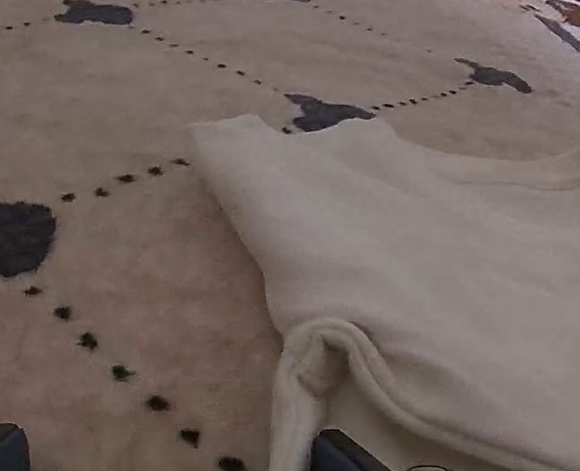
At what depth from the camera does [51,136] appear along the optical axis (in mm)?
292

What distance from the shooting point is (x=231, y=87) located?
0.376 meters

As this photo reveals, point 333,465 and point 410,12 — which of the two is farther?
point 410,12

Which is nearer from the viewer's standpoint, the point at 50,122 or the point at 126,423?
the point at 126,423

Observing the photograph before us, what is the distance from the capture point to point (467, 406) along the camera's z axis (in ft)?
0.551

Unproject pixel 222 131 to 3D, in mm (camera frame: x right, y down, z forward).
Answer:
(-28, -45, 279)

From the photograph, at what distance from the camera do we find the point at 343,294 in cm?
19.4

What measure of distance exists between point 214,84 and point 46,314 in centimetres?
21.5

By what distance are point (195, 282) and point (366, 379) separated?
0.077 meters

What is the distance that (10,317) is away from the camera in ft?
0.629

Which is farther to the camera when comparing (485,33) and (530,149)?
(485,33)

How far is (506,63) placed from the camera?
54.9 cm

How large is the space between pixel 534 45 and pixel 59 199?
0.545 m

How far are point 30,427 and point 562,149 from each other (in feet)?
1.205

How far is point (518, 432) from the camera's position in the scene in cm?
16.5

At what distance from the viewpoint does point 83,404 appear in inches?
6.69

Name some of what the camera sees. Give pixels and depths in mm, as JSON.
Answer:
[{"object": "beige bedspread", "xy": [14, 124], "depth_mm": 297}, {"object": "cream-white sweatshirt", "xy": [461, 264], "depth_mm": 233}]

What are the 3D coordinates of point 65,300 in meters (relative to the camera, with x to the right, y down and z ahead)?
(-0.072, 0.021, 0.203)
